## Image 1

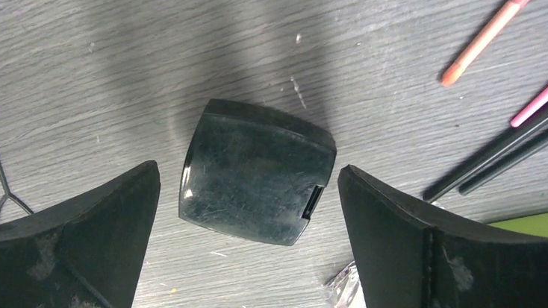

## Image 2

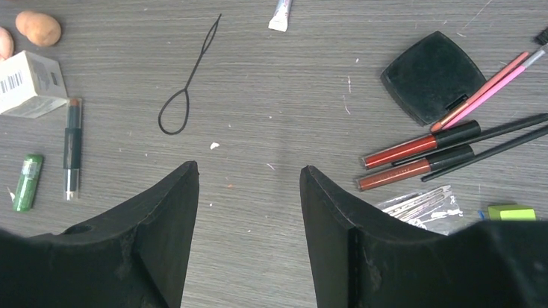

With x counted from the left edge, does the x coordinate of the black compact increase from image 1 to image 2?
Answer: Yes
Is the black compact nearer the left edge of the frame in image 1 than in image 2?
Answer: Yes
